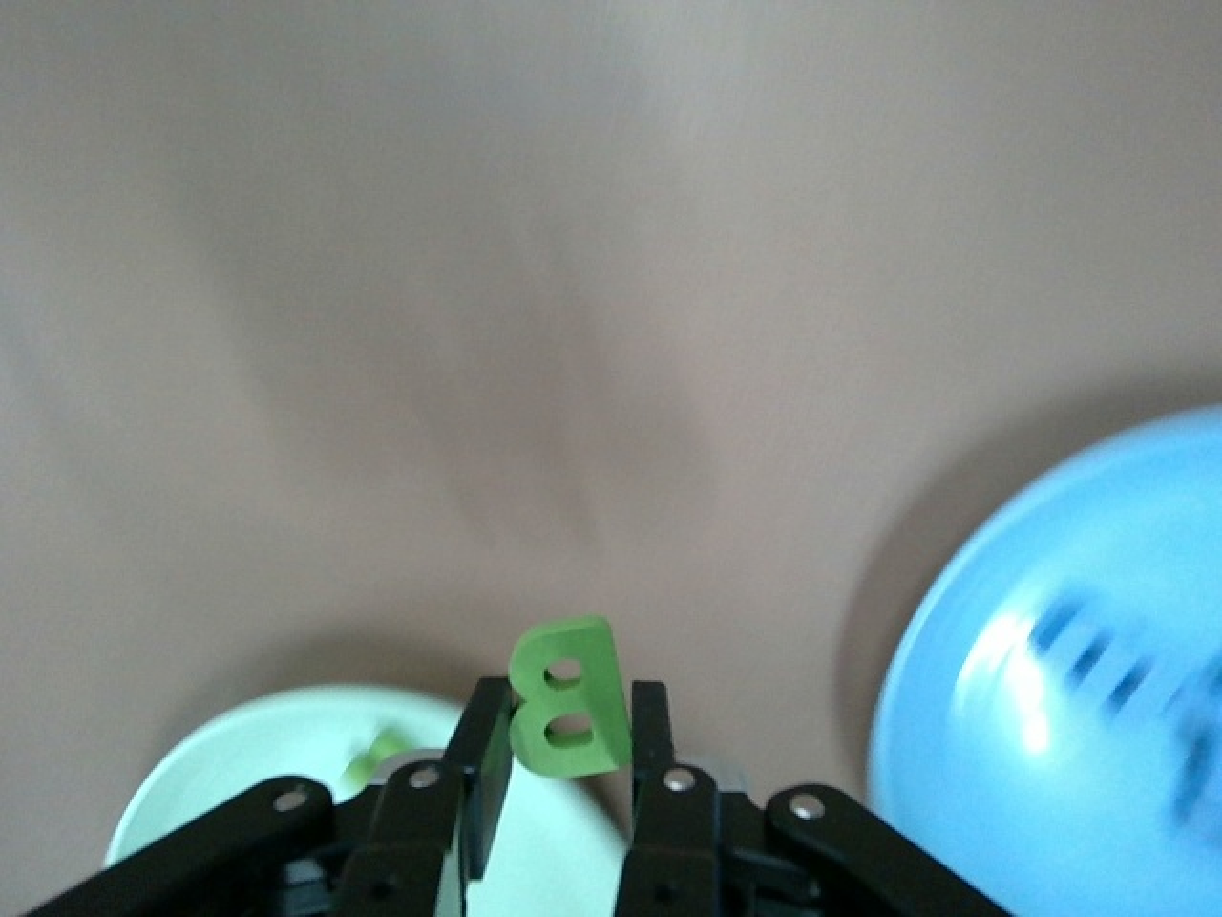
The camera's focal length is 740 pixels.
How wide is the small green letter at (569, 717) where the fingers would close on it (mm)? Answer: 21mm
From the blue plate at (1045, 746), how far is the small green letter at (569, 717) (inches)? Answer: 6in
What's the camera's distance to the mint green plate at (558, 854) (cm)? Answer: 24cm
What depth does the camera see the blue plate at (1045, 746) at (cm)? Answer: 22cm
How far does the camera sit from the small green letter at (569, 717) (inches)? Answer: 6in
